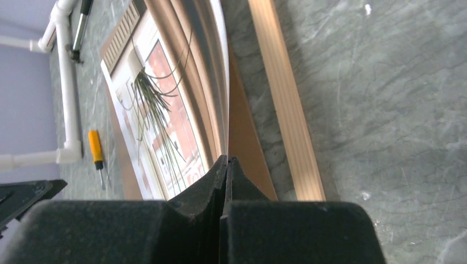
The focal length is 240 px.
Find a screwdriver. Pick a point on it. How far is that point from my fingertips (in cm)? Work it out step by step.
Where the fingertips would meet: at (228, 161), depth ≈ 14.9 cm
Screwdriver: at (94, 142), depth ≈ 48.5 cm
Ahead = object depth − fingertip depth = 48.5 − 14.9 = 33.6 cm
Right of the fingertips ≈ -28.6 cm
Down from the fingertips ≈ 0.5 cm
Distance = √(ahead² + right² + down²) = √(33.6² + (-28.6)² + 0.5²) = 44.1 cm
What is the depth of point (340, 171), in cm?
18.4
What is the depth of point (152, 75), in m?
0.35
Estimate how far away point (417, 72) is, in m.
0.15
